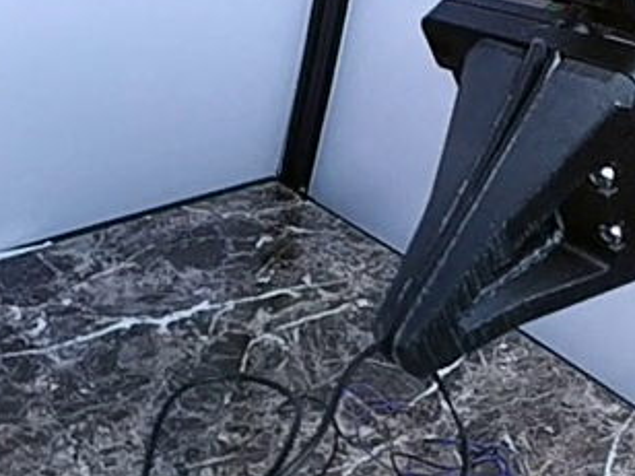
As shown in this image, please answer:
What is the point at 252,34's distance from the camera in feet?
2.439

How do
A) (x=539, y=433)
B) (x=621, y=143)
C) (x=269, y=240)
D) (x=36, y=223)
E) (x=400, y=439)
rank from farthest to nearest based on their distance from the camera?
(x=269, y=240) > (x=36, y=223) > (x=539, y=433) > (x=400, y=439) > (x=621, y=143)

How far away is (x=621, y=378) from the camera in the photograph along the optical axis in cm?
67.3

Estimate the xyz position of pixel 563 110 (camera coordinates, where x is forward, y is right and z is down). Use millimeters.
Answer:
(151, 56, -28)

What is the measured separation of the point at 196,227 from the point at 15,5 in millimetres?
280

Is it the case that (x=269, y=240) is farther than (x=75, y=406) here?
Yes

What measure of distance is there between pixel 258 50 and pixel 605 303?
45.1 centimetres

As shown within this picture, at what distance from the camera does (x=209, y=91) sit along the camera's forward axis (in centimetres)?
73.4

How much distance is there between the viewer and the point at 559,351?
0.714 meters

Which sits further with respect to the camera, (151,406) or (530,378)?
(530,378)

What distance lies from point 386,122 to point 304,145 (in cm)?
11.7

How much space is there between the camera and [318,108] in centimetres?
84.6

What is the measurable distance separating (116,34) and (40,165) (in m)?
0.140

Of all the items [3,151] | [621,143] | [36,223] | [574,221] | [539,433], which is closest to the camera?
[621,143]

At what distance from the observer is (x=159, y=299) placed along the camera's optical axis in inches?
22.79

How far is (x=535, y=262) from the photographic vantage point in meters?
0.178

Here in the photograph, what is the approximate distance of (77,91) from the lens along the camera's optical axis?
0.606 meters

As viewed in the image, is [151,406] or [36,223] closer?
[151,406]

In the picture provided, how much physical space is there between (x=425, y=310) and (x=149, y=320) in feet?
1.396

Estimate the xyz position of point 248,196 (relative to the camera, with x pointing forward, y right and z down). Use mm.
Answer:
(776, -76, -45)

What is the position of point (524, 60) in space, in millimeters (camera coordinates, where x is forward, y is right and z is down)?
(162, 50, -42)

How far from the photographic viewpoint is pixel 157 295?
58.2 cm

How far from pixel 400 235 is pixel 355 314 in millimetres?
225
